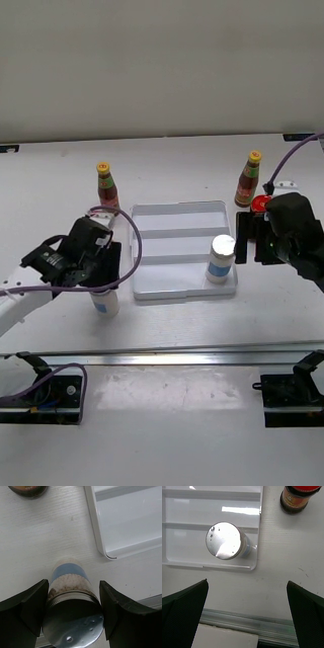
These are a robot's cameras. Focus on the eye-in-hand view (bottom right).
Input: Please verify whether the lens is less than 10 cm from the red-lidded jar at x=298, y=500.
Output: no
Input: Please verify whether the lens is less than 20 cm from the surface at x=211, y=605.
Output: no
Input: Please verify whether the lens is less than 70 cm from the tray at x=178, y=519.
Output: yes
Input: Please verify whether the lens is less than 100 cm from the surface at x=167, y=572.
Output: yes
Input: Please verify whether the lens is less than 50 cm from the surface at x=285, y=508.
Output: yes
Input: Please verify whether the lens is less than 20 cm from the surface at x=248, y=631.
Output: no
